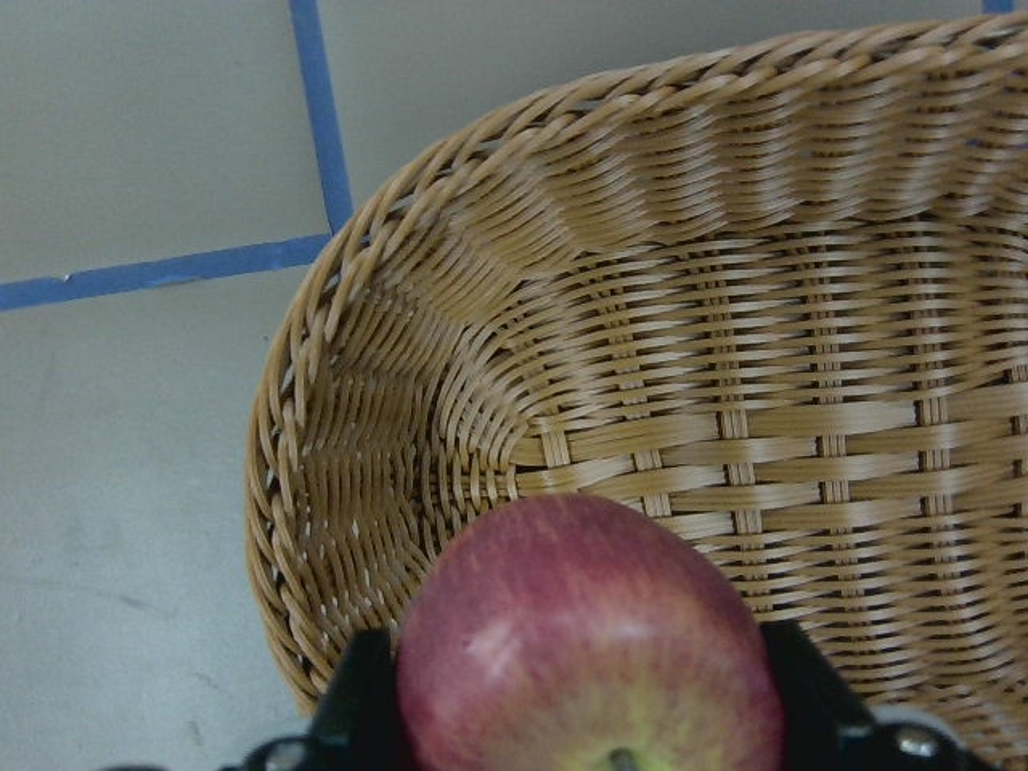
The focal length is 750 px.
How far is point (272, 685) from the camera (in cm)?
28.7
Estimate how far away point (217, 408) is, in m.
0.28
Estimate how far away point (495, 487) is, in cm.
25.5
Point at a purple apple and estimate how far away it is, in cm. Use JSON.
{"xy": [572, 641], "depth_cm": 12.7}
